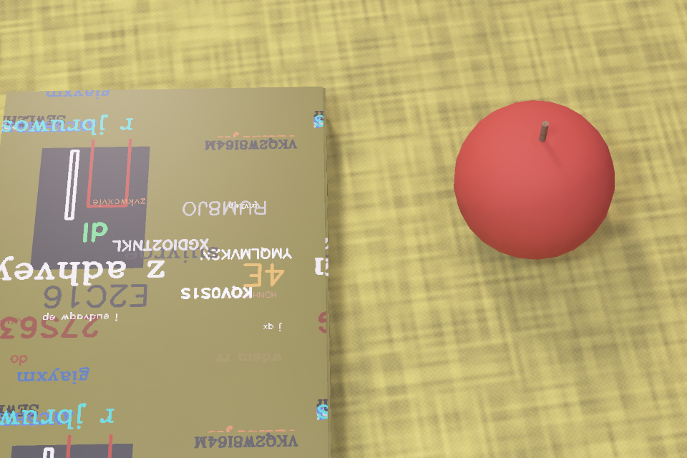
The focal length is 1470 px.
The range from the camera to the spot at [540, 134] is 53.2 cm.
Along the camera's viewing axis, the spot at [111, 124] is 58.3 cm out.
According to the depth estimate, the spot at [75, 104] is 58.8 cm from the camera.
